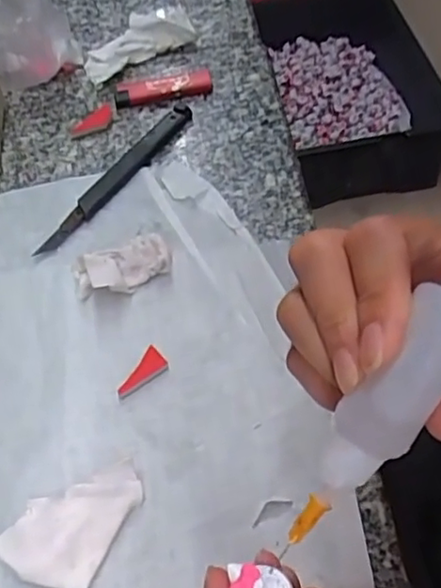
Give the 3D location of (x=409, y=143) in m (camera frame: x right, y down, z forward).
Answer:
(0.444, -0.351, 1.555)

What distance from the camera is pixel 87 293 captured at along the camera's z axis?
1.255 ft

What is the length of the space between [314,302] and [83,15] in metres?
0.531

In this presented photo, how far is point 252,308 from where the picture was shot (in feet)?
1.236

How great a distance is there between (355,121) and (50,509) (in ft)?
5.568

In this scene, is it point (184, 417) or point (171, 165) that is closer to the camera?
point (184, 417)

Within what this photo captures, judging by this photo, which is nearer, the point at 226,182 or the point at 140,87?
the point at 226,182

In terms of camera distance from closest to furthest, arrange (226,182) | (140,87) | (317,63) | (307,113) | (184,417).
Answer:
(184,417) < (226,182) < (140,87) < (307,113) < (317,63)

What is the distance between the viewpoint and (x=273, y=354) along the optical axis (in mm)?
359

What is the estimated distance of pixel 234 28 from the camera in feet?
1.952

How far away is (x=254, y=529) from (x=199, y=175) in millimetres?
258

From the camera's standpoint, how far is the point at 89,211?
1.422 ft

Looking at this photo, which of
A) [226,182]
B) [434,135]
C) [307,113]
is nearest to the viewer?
[226,182]

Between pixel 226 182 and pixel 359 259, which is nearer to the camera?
pixel 359 259

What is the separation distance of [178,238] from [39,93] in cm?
20.7

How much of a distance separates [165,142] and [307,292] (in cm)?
31.4

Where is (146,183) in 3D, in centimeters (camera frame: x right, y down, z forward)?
(-5.4, -7.8, 45.2)

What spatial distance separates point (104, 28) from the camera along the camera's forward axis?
59.8 centimetres

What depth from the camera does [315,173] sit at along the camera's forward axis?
150.0cm

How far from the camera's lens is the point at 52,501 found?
0.300 m

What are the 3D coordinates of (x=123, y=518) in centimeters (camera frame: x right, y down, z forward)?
(-4.9, 11.3, 29.7)

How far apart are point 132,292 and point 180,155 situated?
134 millimetres

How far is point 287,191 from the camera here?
0.447 meters
